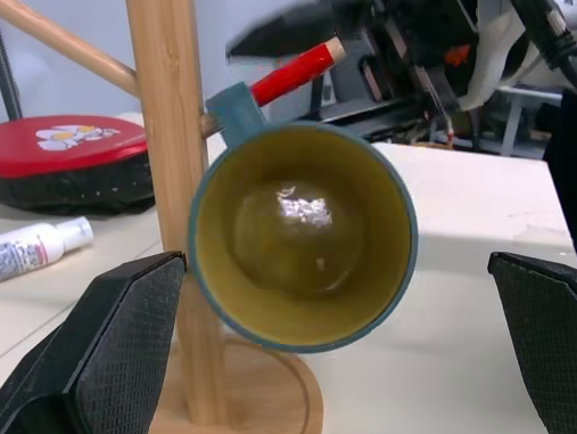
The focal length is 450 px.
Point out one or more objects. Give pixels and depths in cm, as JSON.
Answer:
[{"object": "white tube", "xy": [2, 260], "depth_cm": 37.8}]

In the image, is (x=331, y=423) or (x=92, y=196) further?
(x=92, y=196)

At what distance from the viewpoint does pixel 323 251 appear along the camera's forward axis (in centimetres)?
20.2

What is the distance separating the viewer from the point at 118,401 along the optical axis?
0.219 ft

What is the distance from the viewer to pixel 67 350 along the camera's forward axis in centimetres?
6.2

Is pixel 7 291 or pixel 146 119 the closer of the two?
pixel 146 119

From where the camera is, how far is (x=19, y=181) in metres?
0.476

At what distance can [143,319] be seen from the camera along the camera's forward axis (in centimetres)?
7.8

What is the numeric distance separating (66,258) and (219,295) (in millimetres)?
318

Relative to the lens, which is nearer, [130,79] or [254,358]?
[130,79]

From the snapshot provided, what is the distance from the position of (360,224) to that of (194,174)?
2.91 inches

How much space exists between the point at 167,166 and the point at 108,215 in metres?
0.352

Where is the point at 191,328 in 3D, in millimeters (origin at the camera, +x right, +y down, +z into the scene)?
(-47, 54, 215)

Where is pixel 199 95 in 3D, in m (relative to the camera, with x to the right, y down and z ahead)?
(-0.035, -0.048, 0.178)

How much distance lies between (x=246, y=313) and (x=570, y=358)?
0.116 metres

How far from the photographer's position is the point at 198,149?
18.5cm

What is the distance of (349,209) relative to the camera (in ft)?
0.644

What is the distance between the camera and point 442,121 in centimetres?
22.1
